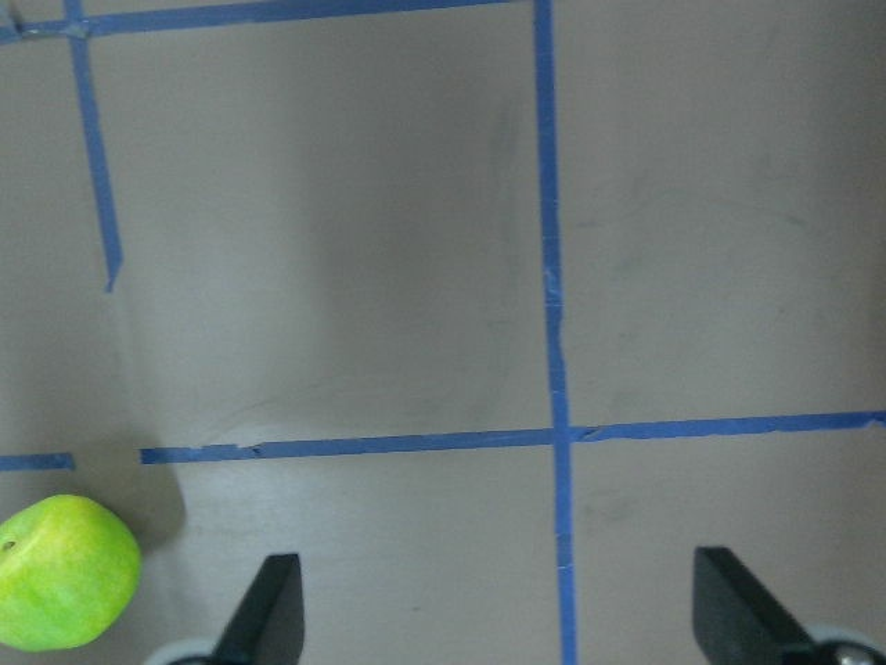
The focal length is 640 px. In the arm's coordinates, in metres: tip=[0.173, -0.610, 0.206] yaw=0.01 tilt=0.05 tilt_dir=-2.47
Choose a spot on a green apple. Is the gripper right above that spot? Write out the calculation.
Green apple: pixel (69, 554)
Spot straight below the gripper: (482, 382)
Offset right in the picture ≈ -0.217 m
Offset up in the picture ≈ -0.079 m
Picture right, in the arm's axes = (cos(yaw), sin(yaw)) = (cos(0.01), sin(0.01)) = (1.000, 0.010)
Picture up, in the arm's axes = (-sin(yaw), cos(yaw)) = (-0.010, 1.000)
Move = offset right × picture right + offset up × picture up = -0.217 × (1.000, 0.010) + (-0.079) × (-0.010, 1.000) = (-0.216, -0.081) m
Target = tip + move = (0.173, -0.610) + (-0.216, -0.081) = (-0.043, -0.691) m
Distance to move = √((-0.216)² + (-0.081)²) = 0.231 m
Lined up (within 0.02 m)? 0.231 ≥ 0.02, so no
